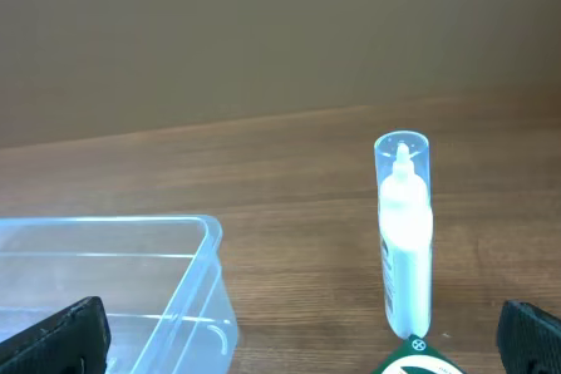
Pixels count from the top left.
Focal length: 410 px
Which is it in the photo: is the container at <25, 265> to the left or to the right of the bottle at <402, 146>?
A. left
B. right
A
From what you can see on screen, is the bottle at <402, 146> up or down from the container at <25, 265>?
A. up
B. down
A
From where the camera sits, is the container at <25, 265> closer or farther than the bottle at <402, 146>?
A. farther
B. closer
A
